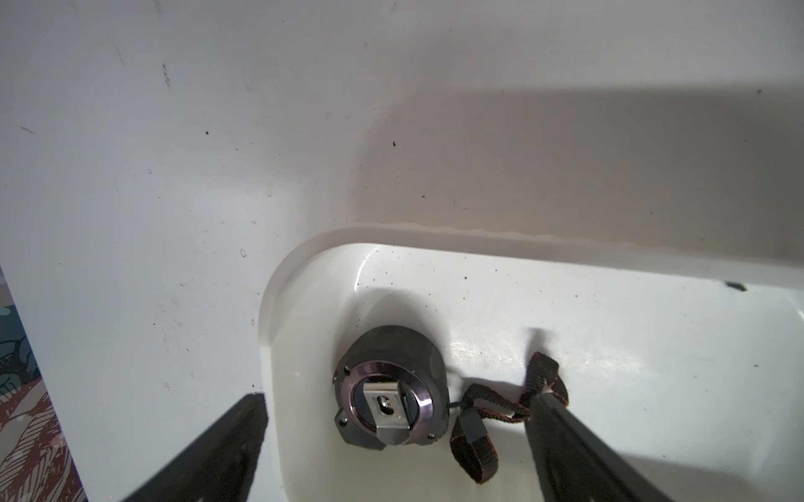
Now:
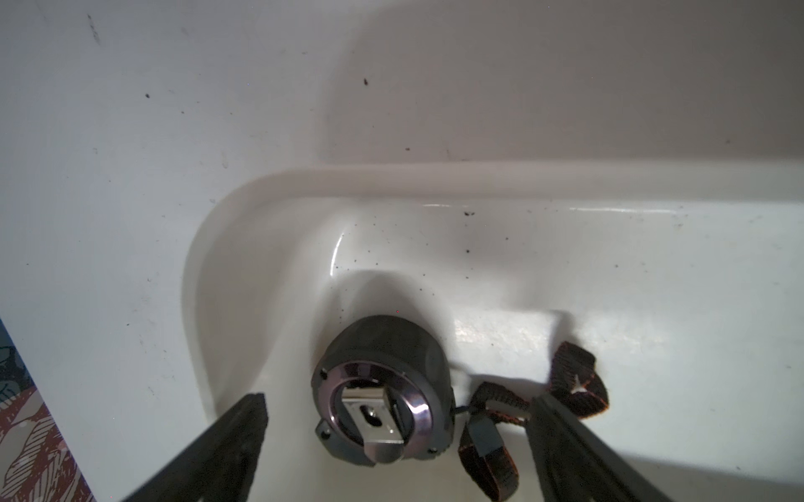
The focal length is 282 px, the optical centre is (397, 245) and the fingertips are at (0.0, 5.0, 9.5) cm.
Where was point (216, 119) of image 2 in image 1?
[265, 158]
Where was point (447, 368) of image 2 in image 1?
[444, 371]
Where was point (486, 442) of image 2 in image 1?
[473, 432]
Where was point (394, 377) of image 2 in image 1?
[406, 374]
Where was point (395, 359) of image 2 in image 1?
[407, 360]
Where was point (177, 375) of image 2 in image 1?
[196, 373]
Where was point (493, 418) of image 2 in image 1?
[480, 413]
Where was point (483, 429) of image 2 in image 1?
[472, 422]
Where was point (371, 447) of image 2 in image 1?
[382, 431]
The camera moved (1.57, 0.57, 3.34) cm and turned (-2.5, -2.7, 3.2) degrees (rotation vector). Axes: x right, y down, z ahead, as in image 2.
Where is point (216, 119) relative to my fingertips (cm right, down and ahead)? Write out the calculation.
In image 1: (265, 158)
Lens distortion: small
Corrected for the turn = (265, 158) rotated by (2.5, 2.7, -3.2) degrees = (274, 153)
Shift in x = 274 - 216 = 58 px
Pixels from centre = 274 - 397 = -123 px
Depth = (focal length · move right - pixels from centre · move ahead) / shift = (282 · 1.57 - (-123) · 3.34) / 58 = (442.74 - (-410.82)) / 58 = 853.56 / 58 = 14.7 cm
Right of the camera ≈ -9.5 cm
Down from the camera ≈ -6.2 cm
From the fingertips = (right, down, depth) - fingertips = (-9.5, -6.2, 14.7) - (0.0, 5.0, 9.5) = (-9.5, -11.2, 5.2) cm
If I closed now, would that point be between the fingertips? no
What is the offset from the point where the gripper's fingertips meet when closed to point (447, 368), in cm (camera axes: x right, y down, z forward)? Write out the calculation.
In image 1: (444, 371)
Lens distortion: small
Corrected for the turn = (444, 371) rotated by (2.5, 2.7, -3.2) degrees = (463, 354)
Shift in x = 463 - 447 = 16 px
Pixels from centre = 463 - 397 = 66 px
Depth = (focal length · move right - pixels from centre · move ahead) / shift = (282 · 1.57 - 66 · 3.34) / 16 = (442.74 - 220.44) / 16 = 222.3 / 16 = 13.9 cm
Right of the camera ≈ 2.5 cm
Down from the camera ≈ 5.7 cm
From the fingertips = (right, down, depth) - fingertips = (2.5, 5.7, 13.9) - (0.0, 5.0, 9.5) = (2.5, 0.7, 4.4) cm
If I closed now, would that point be between the fingertips? no
